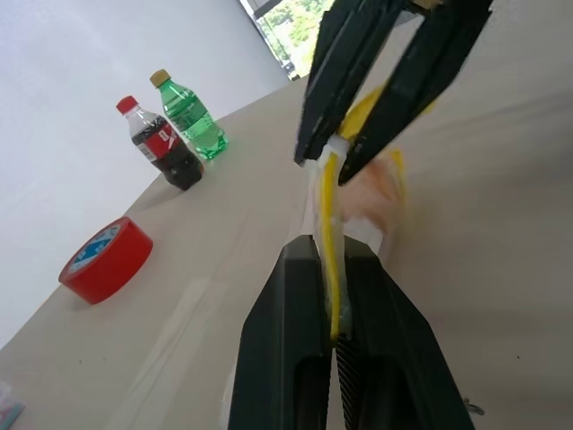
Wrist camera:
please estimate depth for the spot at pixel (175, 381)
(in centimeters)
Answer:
24cm, roughly.
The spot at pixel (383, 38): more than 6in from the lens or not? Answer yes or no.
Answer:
No
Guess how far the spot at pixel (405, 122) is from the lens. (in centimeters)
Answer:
Around 9cm.
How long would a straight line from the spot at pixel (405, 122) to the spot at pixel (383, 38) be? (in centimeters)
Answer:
About 2cm apart.
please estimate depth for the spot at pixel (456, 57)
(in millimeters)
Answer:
It's 89mm away.
